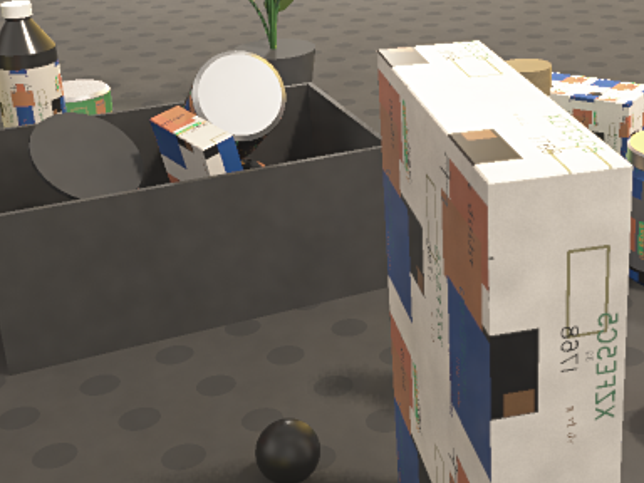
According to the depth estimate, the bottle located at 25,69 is 120 cm from the camera.
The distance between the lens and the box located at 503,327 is 38 cm.
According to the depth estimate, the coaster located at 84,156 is 87 cm from the camera.
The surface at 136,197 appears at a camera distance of 78 cm.
